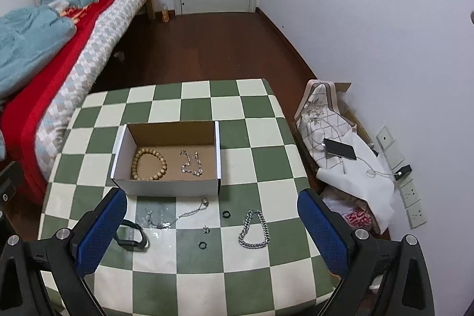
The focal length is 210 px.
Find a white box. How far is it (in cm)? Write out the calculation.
Location: (195, 136)
Edges: (166, 122), (166, 196)
Size in pixels = 196 - 122 = 74 px
Real size ≈ 13.6 cm
Depth = focal length · real size / size in pixels = 210 · 13.6 / 74 = 38.6 cm
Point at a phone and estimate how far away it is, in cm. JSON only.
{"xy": [334, 148], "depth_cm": 69.2}
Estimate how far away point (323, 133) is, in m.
0.742
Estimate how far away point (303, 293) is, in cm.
23.6
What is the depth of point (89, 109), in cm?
51.0
